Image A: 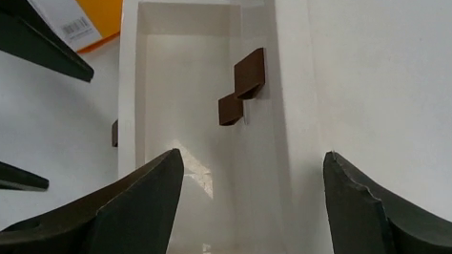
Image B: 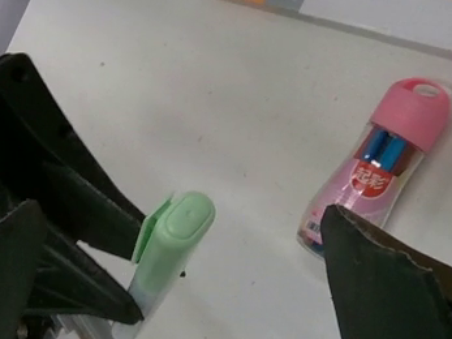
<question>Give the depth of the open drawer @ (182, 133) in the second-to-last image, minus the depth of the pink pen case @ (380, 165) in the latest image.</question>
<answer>7.2 cm.</answer>
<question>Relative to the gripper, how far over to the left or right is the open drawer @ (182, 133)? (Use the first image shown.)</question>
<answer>8.5 cm left.</answer>
